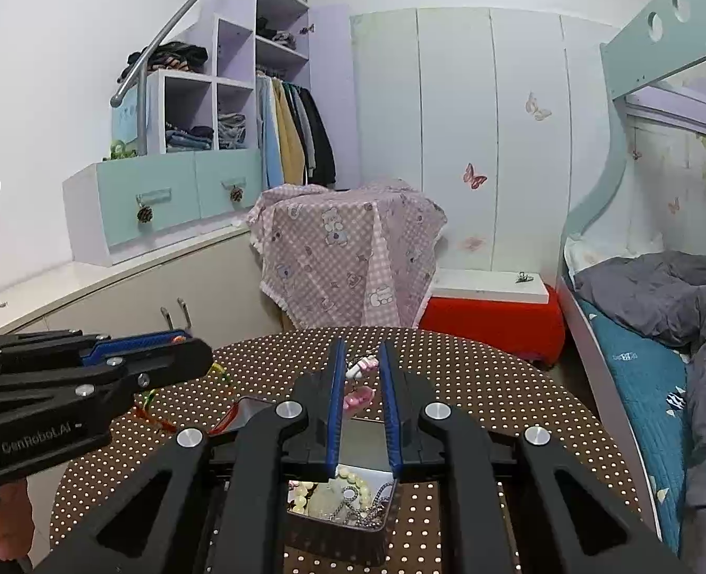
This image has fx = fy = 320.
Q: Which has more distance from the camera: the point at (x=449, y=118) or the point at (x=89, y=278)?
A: the point at (x=449, y=118)
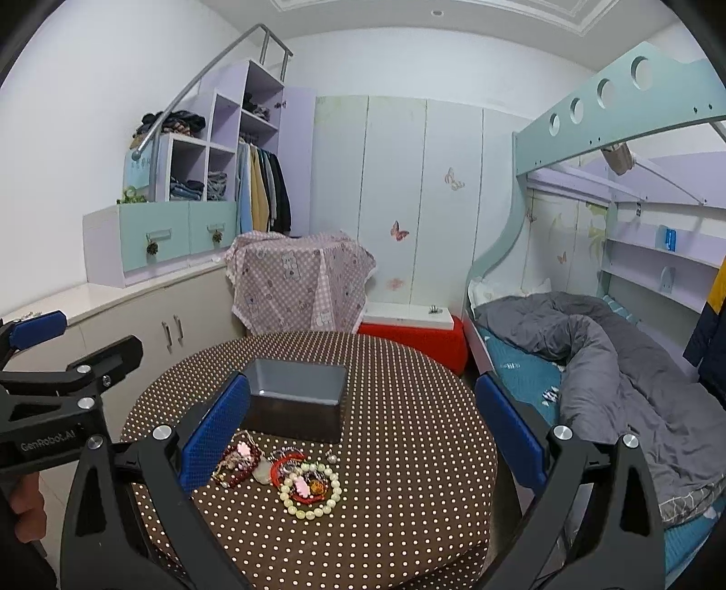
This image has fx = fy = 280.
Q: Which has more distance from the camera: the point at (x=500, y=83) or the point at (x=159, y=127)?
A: the point at (x=500, y=83)
